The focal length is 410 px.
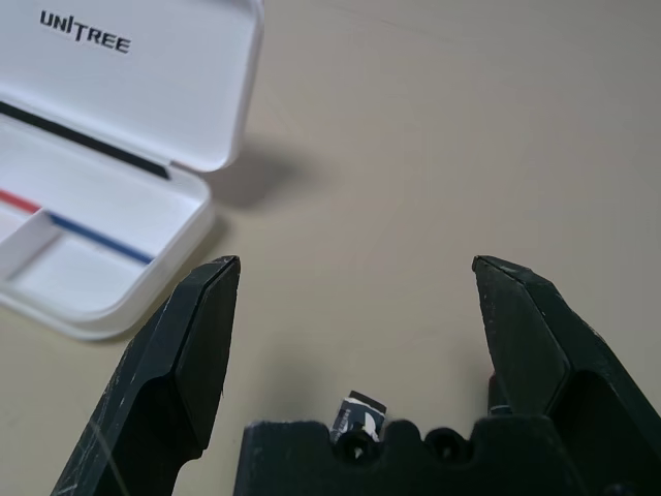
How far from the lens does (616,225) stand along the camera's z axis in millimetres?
235

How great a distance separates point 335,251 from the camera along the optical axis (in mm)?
200

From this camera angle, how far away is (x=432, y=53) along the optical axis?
0.380 metres

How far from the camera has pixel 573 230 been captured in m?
0.228

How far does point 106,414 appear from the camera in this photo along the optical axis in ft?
0.226

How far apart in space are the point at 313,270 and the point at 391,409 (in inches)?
2.79

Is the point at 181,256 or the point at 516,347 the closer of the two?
the point at 516,347

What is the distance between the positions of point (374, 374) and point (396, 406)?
0.047 feet

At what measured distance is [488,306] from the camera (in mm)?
111

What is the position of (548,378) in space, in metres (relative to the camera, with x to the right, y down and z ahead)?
(0.045, 0.026, 0.081)

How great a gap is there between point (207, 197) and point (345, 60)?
22.1 cm

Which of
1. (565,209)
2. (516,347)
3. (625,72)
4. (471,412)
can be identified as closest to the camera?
(516,347)

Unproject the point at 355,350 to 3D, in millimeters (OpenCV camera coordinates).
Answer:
(13, 42, 165)

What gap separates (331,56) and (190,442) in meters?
0.342

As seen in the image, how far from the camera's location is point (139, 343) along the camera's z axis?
0.271 ft

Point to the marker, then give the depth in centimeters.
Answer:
(360, 415), 14.6 centimeters

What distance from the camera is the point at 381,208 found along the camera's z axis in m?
0.224

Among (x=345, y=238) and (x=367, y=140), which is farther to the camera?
(x=367, y=140)
